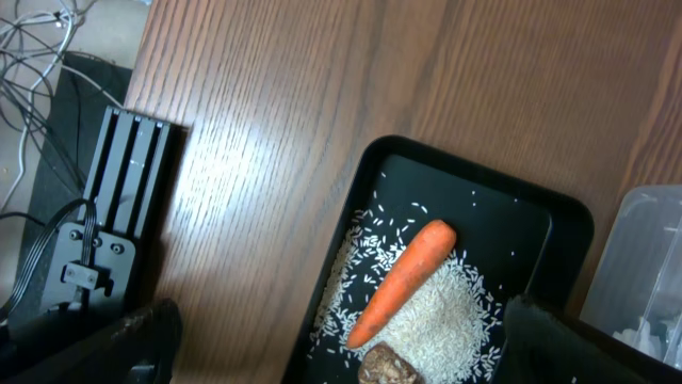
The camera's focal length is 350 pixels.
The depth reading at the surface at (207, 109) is 30.5 cm.
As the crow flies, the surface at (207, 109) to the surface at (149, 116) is 5.1 cm.
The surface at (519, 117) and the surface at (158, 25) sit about 32.4 cm from each other.
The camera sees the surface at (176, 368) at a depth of 32.0 cm.
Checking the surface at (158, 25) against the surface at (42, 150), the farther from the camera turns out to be the surface at (42, 150).
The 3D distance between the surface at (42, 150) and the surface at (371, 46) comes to 125.7 cm.
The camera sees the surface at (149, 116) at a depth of 30.4 cm.
